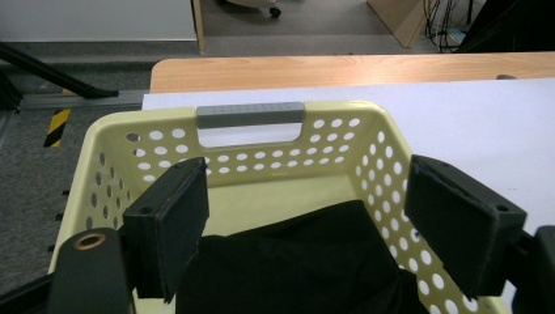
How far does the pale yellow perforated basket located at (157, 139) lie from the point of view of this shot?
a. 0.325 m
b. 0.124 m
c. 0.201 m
c.
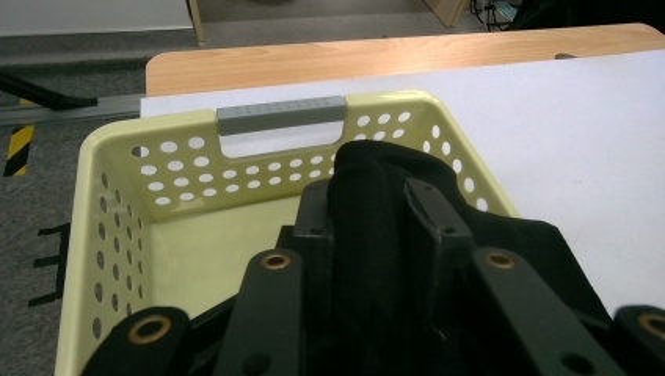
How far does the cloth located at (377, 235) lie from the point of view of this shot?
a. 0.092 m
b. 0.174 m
a.
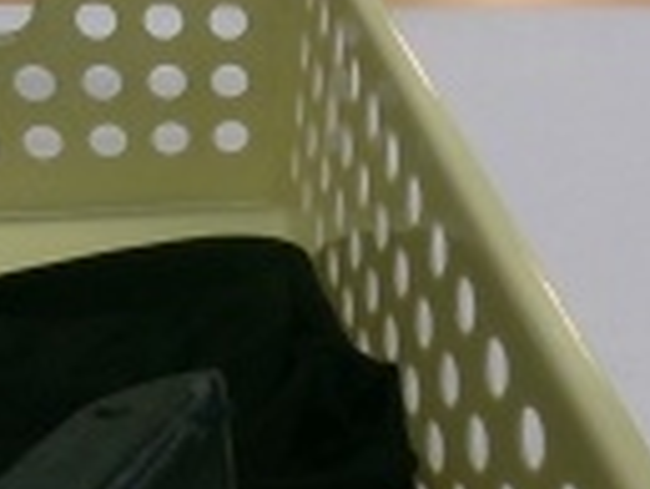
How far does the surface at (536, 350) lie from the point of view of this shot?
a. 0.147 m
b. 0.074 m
a.
